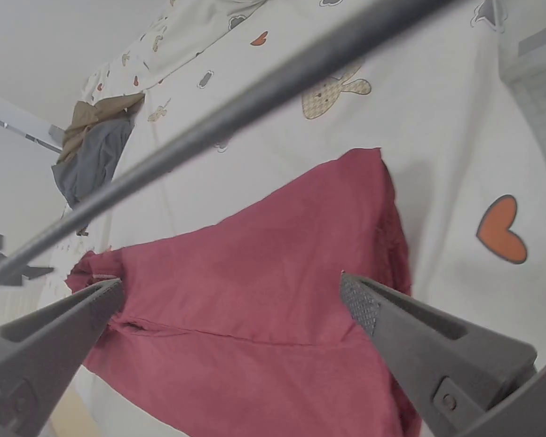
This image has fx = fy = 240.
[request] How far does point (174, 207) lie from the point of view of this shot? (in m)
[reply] 0.354 meters.
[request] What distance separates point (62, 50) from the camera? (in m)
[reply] 0.868 meters.
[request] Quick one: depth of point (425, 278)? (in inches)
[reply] 6.1 inches.
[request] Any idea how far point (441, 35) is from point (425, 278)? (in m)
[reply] 0.209 meters.
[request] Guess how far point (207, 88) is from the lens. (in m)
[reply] 0.403 meters.
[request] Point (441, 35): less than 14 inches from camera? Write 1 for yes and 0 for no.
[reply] 1
